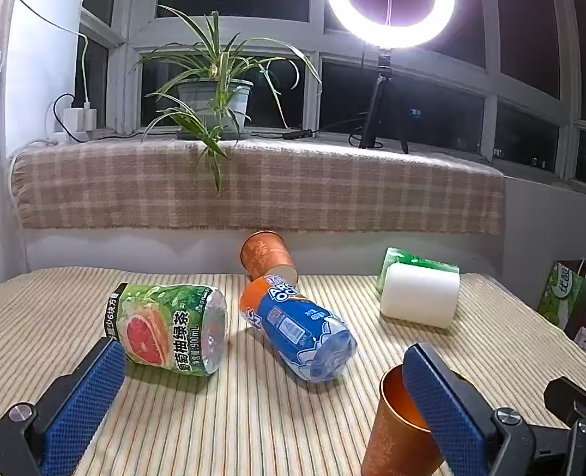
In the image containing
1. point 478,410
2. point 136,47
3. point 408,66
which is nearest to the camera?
point 478,410

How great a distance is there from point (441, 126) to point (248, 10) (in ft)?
3.16

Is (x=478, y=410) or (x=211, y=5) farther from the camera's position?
(x=211, y=5)

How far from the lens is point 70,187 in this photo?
455 millimetres

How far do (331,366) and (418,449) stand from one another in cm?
14.0

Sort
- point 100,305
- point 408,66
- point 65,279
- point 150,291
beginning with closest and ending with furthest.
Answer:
point 150,291 → point 100,305 → point 65,279 → point 408,66

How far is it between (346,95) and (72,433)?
1.38m

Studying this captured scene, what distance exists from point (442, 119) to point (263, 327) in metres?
1.42

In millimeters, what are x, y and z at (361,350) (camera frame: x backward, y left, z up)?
(-357, -79, -125)

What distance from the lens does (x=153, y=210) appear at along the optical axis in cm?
49.5

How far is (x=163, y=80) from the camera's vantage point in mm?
1128

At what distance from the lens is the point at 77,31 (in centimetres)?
59.9

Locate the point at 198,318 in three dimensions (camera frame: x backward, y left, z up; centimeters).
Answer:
(-25.8, 7.6, -6.5)

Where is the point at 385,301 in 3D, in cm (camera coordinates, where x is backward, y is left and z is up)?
(-40.8, -11.8, -7.9)

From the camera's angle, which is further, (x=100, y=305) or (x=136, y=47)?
(x=136, y=47)

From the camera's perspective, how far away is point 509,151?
1442 millimetres

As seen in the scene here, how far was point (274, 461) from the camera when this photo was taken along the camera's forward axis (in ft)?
0.69

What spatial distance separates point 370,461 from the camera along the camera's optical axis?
0.616 ft

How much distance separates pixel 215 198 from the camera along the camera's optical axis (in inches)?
20.03

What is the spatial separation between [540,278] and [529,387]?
0.59m

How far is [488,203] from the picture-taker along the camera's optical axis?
1.959ft

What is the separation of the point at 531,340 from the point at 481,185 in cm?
32.4

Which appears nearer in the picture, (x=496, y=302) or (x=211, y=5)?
(x=496, y=302)
